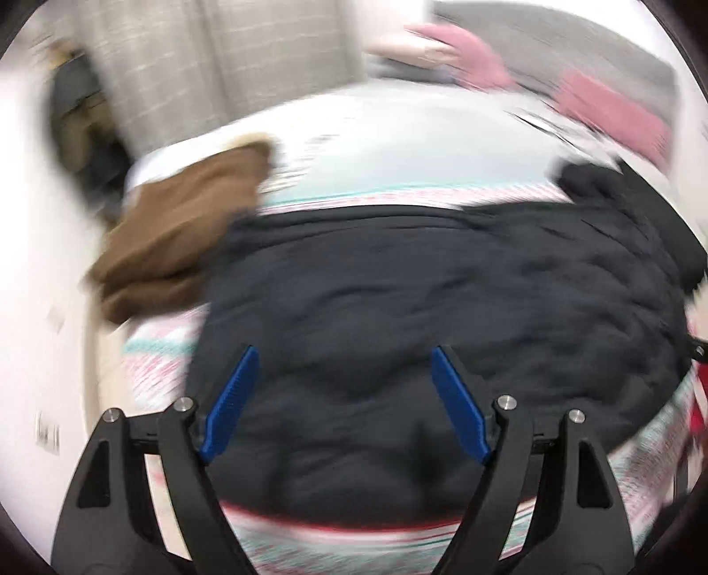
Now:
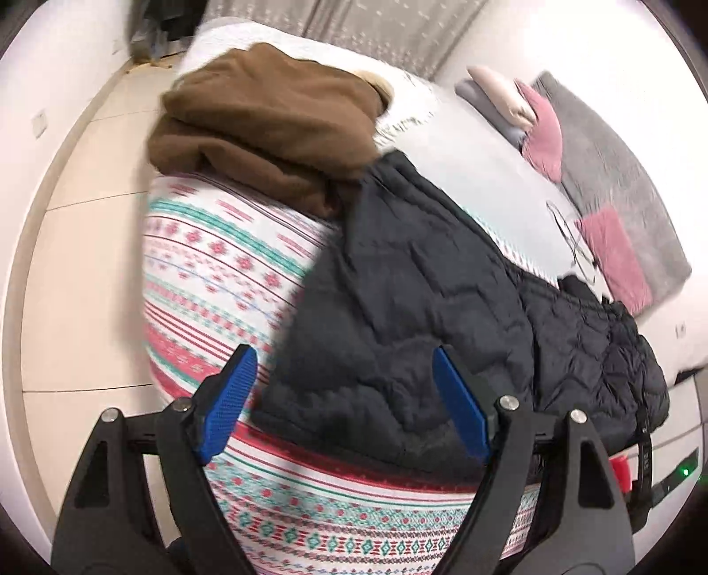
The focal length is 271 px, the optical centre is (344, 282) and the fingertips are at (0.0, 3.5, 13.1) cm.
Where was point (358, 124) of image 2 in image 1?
[220, 199]
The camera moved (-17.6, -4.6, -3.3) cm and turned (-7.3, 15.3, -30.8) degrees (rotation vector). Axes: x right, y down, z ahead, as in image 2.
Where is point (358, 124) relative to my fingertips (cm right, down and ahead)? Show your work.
In image 1: (220, 199)
Lens distortion: too large to triangulate
Depth: about 27.2 cm
Right of the camera: about 1.6 cm
Down from the camera: about -18.2 cm
From the fingertips = (right, down, depth) - fingertips = (1.6, -18.2, 27.2) - (0.0, 3.5, 13.1) = (1.6, -21.7, 14.1) cm
Would closing now pinch that exact spot? no
